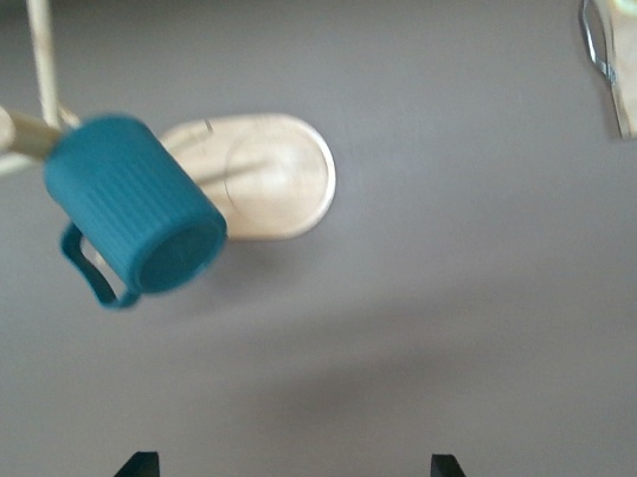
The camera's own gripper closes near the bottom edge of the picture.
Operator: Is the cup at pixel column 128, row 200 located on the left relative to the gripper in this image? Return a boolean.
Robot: true
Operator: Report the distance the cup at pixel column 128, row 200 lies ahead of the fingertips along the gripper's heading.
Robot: 120mm
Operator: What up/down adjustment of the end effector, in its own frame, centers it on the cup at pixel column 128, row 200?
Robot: 105mm up
